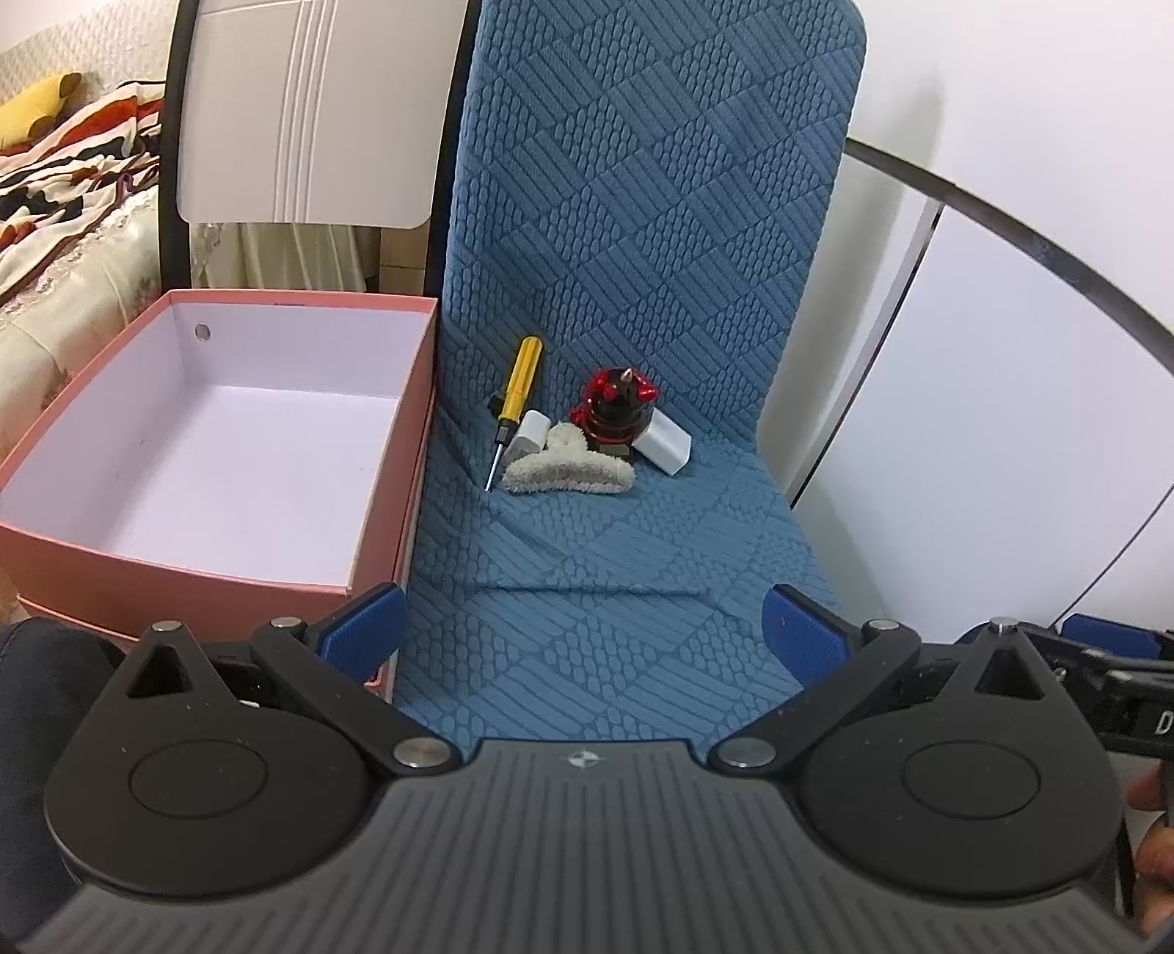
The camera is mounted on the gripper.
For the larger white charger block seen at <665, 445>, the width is 0.054 meters.
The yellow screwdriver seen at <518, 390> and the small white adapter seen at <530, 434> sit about 0.045 meters from each other.
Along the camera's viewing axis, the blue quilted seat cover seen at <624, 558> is 0.470 meters out.
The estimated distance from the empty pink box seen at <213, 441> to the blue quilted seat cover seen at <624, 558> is 0.413 meters.
